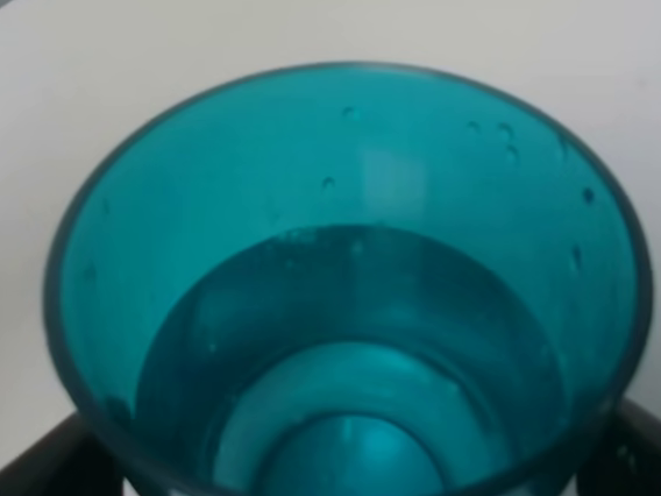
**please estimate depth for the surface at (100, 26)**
It's 11.3 inches away.

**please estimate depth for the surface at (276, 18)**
It's 11.4 inches away.

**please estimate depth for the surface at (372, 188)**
It's 5.0 inches away.

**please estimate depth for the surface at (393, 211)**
It's 5.1 inches away.

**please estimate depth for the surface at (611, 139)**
It's 9.2 inches away.

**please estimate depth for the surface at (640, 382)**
It's 6.9 inches away.

